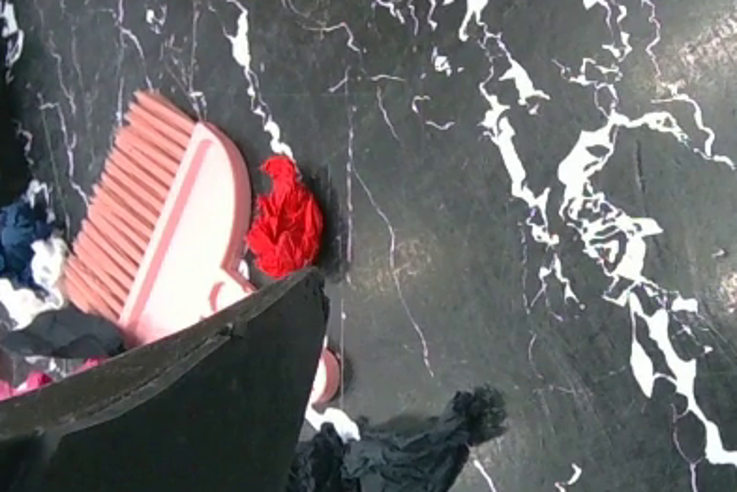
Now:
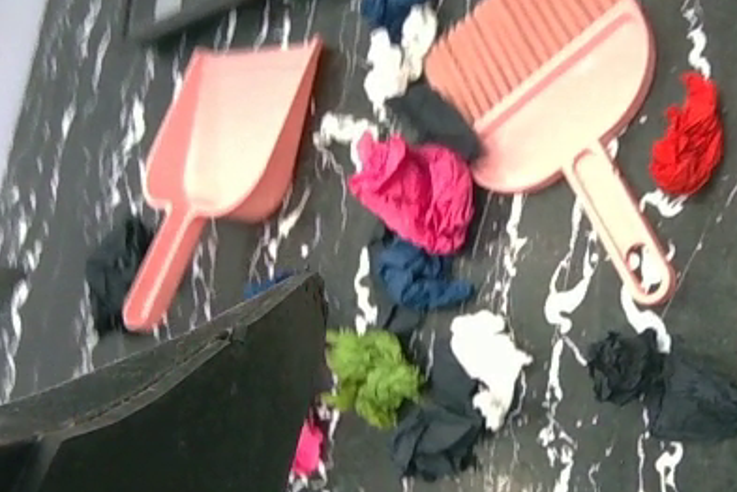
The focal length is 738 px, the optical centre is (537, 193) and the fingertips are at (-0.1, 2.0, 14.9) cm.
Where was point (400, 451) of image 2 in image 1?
out of view
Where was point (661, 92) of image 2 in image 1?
[261, 193]
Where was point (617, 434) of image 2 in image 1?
out of view
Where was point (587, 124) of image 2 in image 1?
[208, 258]
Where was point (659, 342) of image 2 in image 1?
[341, 434]
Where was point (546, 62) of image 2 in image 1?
[157, 222]
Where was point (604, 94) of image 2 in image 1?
[210, 222]
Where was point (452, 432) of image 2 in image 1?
out of view
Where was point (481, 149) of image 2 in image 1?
[132, 338]
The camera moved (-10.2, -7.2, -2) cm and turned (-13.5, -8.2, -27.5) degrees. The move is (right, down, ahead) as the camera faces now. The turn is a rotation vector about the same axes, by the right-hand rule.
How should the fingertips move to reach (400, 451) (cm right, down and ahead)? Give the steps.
Match in image 1: out of view, so can't triangulate
Estimated depth ≈ 35.6 cm
Right of the camera = (x - centre x) · depth / focal length = (400 - 537) · 35.6 / 738 = -6.6 cm
Down from the camera = (y - centre y) · depth / focal length = (451 - 193) · 35.6 / 738 = 12.4 cm
From the fingertips = (right, down, depth) - fingertips = (-6.6, 12.4, 35.6) - (-0.1, 2.0, 14.9) = (-6.5, 10.4, 20.7) cm
If I closed now, would that point be between the fingertips? no
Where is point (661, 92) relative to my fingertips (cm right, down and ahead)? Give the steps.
Match in image 1: (261, 193)
Lens distortion: small
With the camera's turn undone = (261, 193) rotated by (13.5, 8.2, 27.5) degrees = (435, -80)
Disparity in x = 435 - 661 = -226 px
Pixels from centre = 435 - 537 = -102 px
Depth = (focal length · move right - pixels from centre · move ahead) / disparity = (738 · (-10.2) - (-102) · (-2)) / (-226) = (-7527.6 - 204) / (-226) = -7731.6 / (-226) = 34.2 cm
Right of the camera = (x - centre x) · depth / focal length = (661 - 537) · 34.2 / 738 = 5.7 cm
Down from the camera = (y - centre y) · depth / focal length = (92 - 193) · 34.2 / 738 = -4.7 cm
From the fingertips = (right, down, depth) - fingertips = (5.7, -4.7, 34.2) - (-0.1, 2.0, 14.9) = (5.8, -6.7, 19.3) cm
If I closed now, would that point be between the fingertips? no
